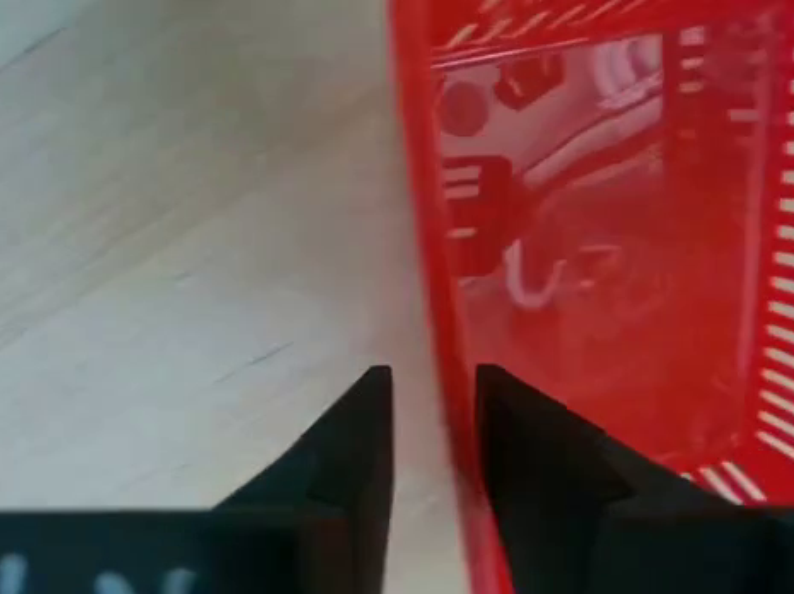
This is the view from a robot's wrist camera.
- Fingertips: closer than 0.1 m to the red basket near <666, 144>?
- yes
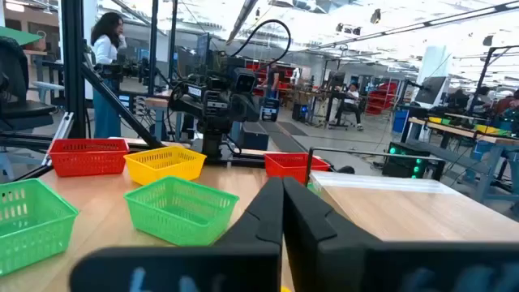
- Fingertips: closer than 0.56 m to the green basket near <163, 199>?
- yes
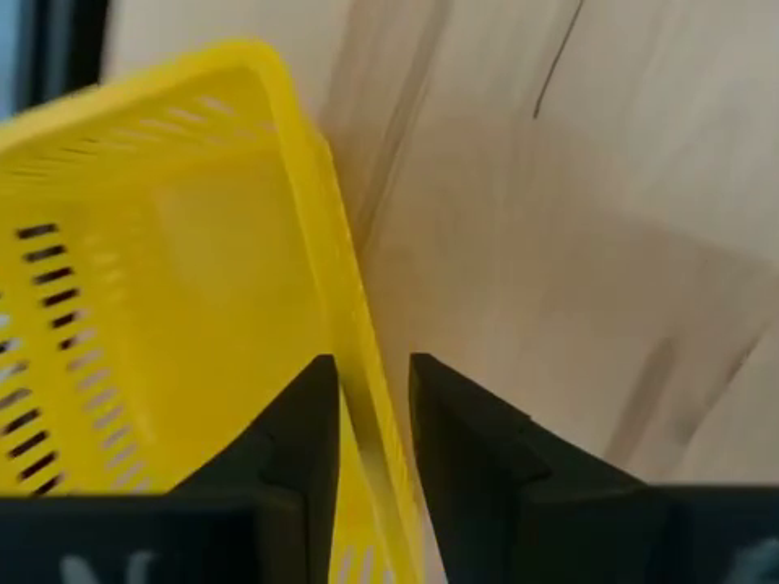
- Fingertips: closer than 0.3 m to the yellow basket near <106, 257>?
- yes
